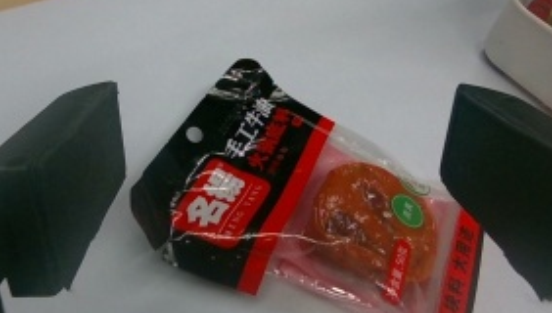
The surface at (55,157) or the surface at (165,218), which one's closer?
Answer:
surface at (55,157)
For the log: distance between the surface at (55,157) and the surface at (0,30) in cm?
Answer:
22.0
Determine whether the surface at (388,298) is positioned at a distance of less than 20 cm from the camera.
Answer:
yes
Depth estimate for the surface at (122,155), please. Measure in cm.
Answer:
9.7
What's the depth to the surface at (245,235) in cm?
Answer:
18.0
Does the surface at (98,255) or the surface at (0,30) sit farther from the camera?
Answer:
surface at (0,30)
